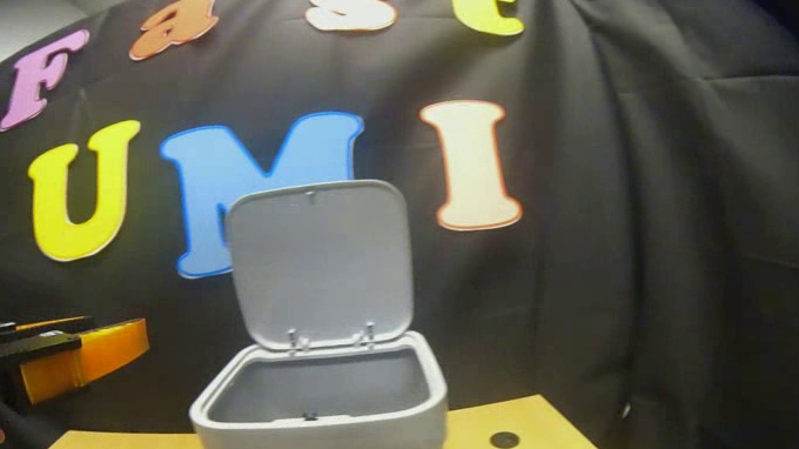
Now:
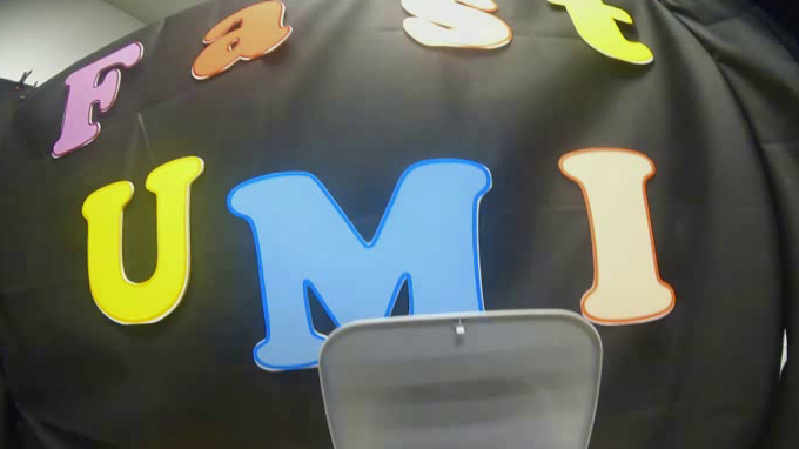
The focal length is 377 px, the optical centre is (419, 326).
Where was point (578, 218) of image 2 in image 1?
[434, 152]
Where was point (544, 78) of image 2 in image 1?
[419, 49]
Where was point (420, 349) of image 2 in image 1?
[285, 212]
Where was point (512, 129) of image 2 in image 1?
[386, 89]
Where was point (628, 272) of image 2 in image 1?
[476, 191]
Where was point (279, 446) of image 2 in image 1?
[199, 351]
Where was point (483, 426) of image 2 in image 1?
[336, 265]
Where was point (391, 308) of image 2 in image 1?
hidden
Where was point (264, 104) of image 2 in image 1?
[192, 76]
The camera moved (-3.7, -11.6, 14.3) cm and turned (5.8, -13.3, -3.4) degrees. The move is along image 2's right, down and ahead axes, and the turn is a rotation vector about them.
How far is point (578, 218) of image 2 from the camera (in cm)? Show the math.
Same point in image 1: (434, 152)
Lens distortion: too large to triangulate
Depth ≈ 49.8 cm
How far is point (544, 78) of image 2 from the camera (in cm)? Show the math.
Same point in image 1: (419, 49)
Lens distortion: too large to triangulate
Depth ≈ 46.2 cm
